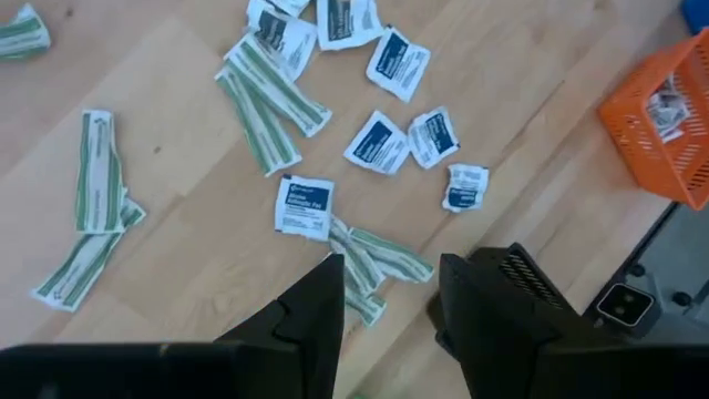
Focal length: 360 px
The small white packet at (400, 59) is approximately 5 cm in width.
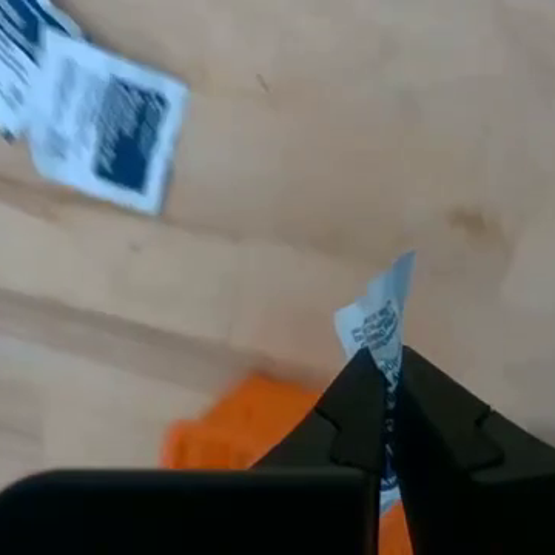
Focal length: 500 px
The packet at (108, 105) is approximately 5 cm in width.
